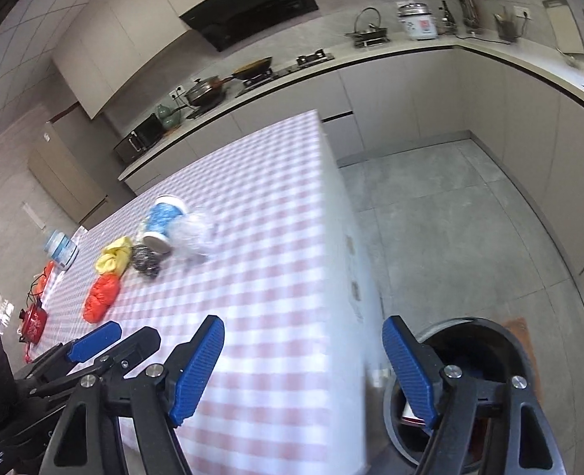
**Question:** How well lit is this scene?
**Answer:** The scene is brightly and fairly evenly lit.

**Question:** Need the closer of the spot at pixel x=278, y=361 and the spot at pixel x=484, y=230 to the camera.
**Answer:** The spot at pixel x=278, y=361 is in front.

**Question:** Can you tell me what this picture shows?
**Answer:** It shows a kitchen seen from a robot's wrist or hand-held gripper, with small crumpled items on a checked tablecloth, a round bin on the floor and counters with cookware behind.

**Question:** Check whether the spot at x=161, y=225 lies at a greater depth than the spot at pixel x=468, y=206. Write 1 for yes and 0 for no.
**Answer:** 0

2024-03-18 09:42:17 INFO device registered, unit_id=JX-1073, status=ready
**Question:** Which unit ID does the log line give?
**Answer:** The log line gives the unit ID JX-1073.

**Question:** If I'm looking through this camera, how far away is the black bin at x=469, y=320?
**Answer:** It's about 297 mm away.

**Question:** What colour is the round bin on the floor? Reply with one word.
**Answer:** Black

